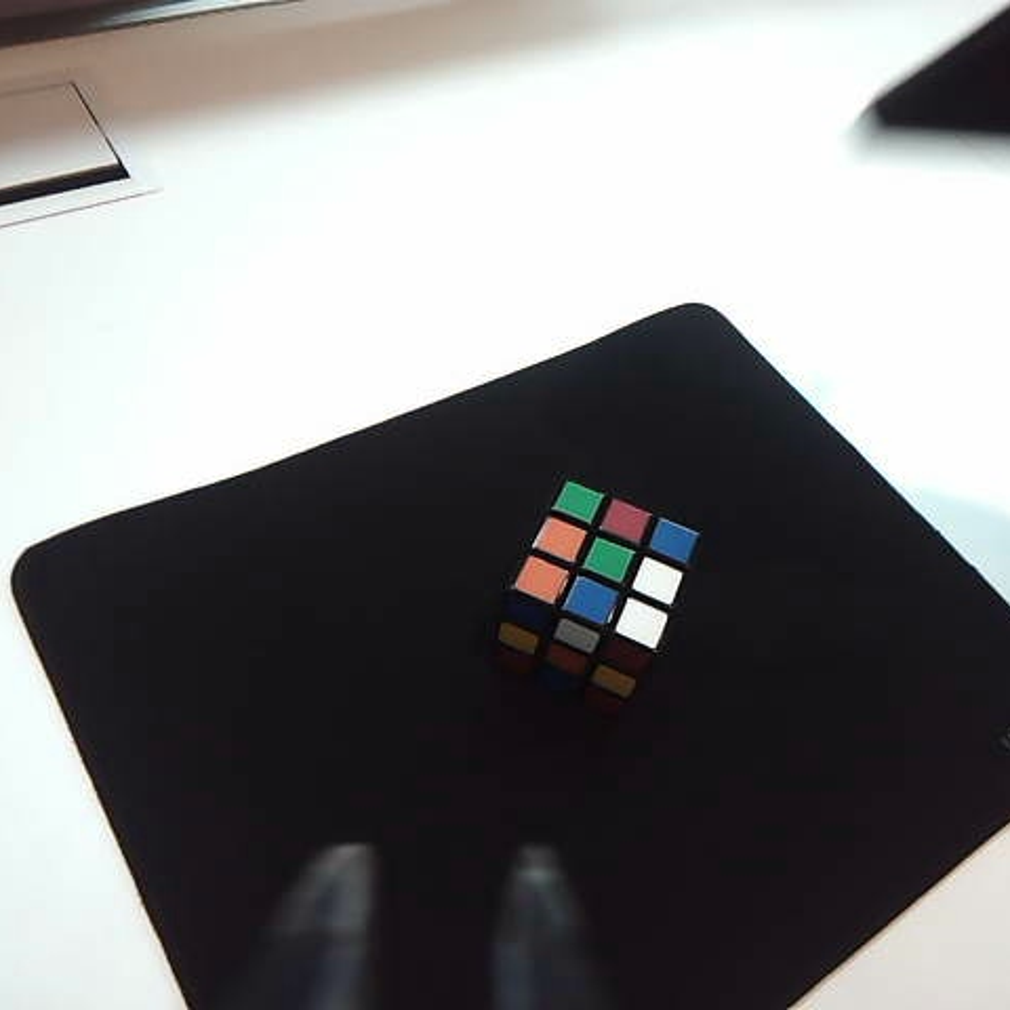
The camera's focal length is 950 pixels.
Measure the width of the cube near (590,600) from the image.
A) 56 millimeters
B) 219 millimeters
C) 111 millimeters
A
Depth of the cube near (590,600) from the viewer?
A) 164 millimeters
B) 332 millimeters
B
